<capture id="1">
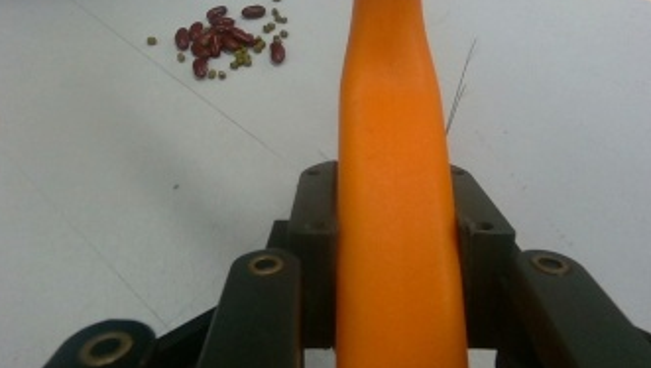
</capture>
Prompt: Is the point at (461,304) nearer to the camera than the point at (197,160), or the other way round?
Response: The point at (461,304)

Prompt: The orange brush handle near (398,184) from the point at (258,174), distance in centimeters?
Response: 14.2 cm

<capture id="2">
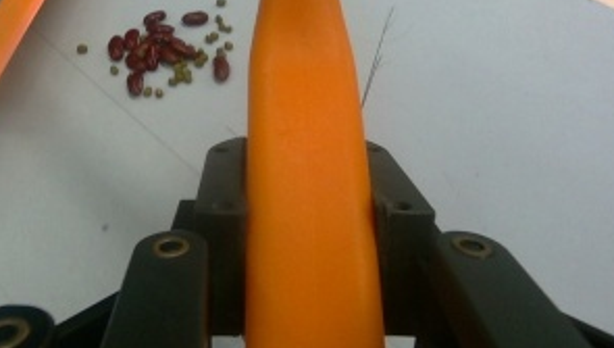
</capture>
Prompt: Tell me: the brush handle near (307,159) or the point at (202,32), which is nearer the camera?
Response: The brush handle near (307,159)

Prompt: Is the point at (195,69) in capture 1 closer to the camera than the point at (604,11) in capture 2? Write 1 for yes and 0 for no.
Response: 1

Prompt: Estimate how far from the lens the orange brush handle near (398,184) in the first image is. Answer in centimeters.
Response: 8.6 cm

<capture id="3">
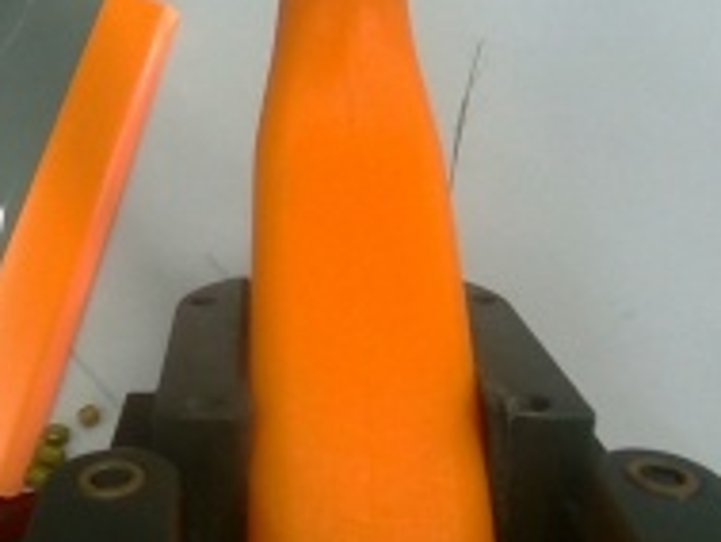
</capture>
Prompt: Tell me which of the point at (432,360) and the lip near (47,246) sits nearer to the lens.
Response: The point at (432,360)

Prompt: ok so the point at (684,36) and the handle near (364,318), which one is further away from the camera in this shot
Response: The point at (684,36)

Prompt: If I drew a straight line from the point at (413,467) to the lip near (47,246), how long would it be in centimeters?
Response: 10.6 cm

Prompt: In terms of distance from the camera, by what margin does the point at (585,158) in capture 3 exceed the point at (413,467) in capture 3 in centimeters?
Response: 11.2 cm

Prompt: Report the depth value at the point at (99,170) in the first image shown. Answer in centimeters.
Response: 21.8 cm

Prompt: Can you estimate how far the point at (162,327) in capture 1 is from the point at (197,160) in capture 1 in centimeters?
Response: 8.4 cm

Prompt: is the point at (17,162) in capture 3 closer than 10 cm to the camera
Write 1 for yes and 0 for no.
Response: 0

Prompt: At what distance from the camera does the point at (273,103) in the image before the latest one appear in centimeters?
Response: 9.3 cm

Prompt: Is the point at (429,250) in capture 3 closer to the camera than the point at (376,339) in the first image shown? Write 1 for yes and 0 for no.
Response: 0

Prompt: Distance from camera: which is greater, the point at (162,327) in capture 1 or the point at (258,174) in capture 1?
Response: The point at (258,174) in capture 1

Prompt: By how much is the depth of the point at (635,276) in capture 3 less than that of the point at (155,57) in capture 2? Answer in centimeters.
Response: 6.2 cm

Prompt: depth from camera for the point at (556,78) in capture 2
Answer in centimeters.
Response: 29.2 cm

